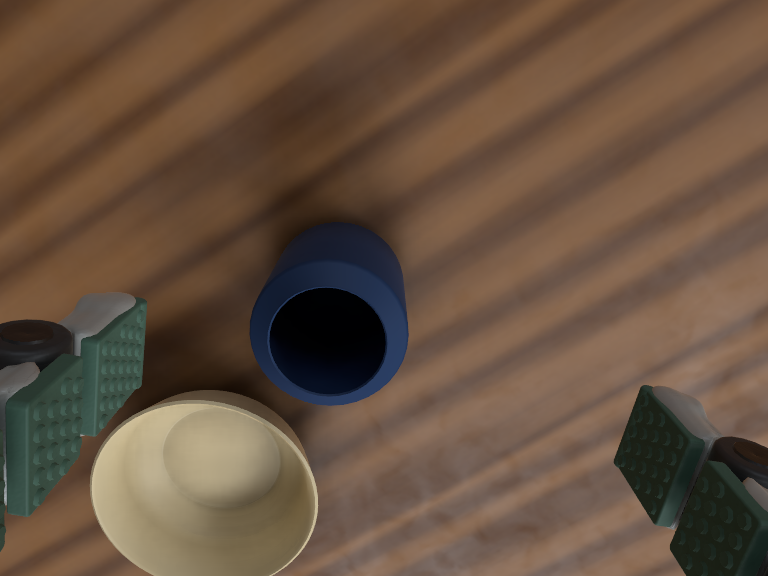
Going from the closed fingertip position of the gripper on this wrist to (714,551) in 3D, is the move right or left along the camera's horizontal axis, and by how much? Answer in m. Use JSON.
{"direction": "right", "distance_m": 0.058}

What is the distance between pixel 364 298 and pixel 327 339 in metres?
0.109

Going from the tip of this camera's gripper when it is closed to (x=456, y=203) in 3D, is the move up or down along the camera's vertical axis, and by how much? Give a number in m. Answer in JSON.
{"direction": "up", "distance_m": 0.074}

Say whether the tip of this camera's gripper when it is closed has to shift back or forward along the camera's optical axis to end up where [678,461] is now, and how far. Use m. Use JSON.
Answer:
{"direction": "back", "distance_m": 0.020}

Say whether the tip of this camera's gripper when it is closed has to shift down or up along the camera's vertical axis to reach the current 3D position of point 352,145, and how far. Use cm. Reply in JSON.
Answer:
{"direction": "up", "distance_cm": 10.6}

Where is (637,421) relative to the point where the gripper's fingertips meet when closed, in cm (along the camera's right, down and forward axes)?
(5.8, 0.9, -0.2)

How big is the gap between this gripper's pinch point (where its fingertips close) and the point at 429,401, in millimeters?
276

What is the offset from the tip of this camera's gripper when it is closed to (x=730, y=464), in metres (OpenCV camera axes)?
(0.065, 0.011, -0.029)

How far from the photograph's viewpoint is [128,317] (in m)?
0.131

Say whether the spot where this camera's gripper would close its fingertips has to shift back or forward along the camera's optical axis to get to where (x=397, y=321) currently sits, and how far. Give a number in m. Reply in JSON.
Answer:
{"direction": "forward", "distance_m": 0.156}

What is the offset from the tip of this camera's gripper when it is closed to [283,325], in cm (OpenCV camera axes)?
(-6.2, 0.0, 22.3)

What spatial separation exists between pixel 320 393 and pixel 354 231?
0.308ft

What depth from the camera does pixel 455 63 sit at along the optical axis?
0.347m

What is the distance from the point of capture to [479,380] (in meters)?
0.412

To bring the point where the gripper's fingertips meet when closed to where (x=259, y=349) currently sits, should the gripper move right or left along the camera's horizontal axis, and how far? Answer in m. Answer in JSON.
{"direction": "left", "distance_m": 0.064}

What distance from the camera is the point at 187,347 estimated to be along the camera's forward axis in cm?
40.4

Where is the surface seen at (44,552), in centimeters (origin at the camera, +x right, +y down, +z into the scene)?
(-25.1, 19.5, 45.7)

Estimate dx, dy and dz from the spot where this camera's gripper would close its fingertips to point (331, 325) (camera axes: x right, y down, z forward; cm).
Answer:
(-3.5, 0.1, 24.6)

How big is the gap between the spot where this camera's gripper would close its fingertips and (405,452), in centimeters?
29.7

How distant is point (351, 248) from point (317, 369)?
0.078 meters
